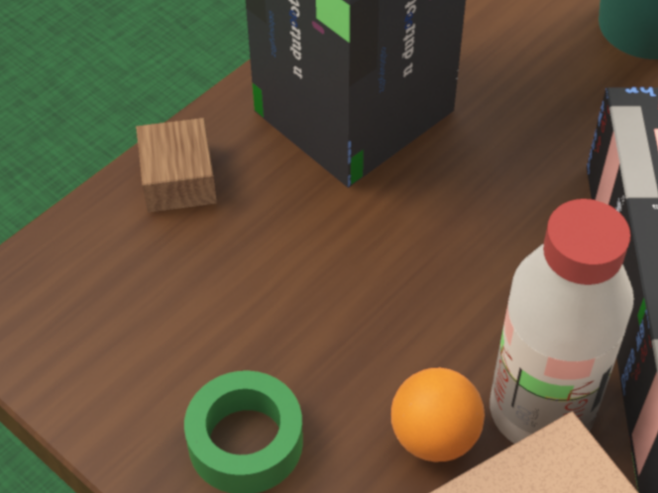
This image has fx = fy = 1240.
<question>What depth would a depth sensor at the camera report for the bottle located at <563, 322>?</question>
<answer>46.5 cm.</answer>
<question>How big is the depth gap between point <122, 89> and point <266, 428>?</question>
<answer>134.7 cm.</answer>
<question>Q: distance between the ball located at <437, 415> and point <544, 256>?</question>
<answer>9.0 cm.</answer>
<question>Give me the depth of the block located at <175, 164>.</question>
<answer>61.1 cm.</answer>
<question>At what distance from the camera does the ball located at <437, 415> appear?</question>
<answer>51.0 cm.</answer>
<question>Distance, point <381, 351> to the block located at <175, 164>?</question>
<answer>13.9 cm.</answer>
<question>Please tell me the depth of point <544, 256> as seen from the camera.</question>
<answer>46.0 cm.</answer>
